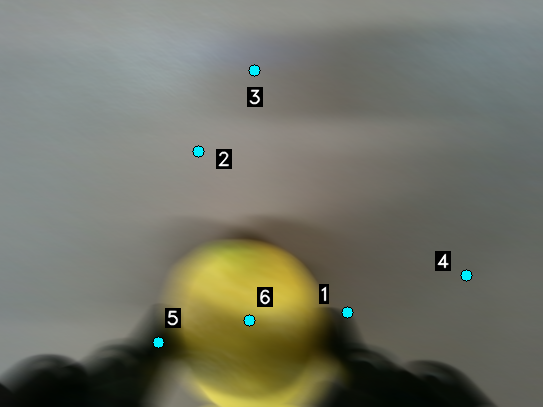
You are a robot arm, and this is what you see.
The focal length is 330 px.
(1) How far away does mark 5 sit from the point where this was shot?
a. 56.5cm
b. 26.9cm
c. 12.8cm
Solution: c
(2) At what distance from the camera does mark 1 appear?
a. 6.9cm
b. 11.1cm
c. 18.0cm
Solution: c
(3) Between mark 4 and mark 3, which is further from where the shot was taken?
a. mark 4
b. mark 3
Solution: a
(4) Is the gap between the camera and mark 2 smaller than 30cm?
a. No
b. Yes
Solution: b
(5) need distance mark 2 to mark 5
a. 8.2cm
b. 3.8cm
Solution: a
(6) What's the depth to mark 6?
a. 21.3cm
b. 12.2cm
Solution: b
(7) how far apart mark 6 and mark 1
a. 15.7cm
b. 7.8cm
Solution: b
